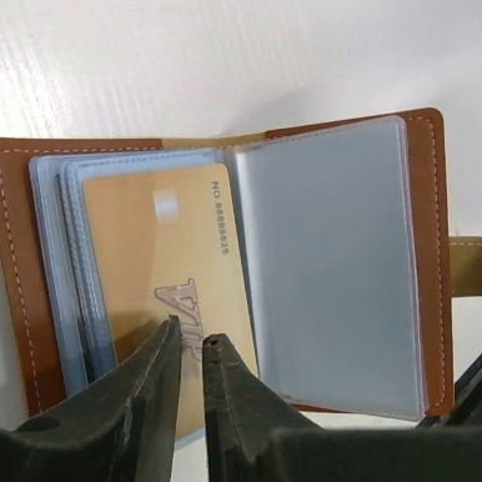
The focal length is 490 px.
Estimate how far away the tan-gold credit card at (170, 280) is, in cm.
16.0
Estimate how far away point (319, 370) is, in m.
0.172
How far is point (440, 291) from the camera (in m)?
0.154
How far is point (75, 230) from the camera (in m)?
0.135
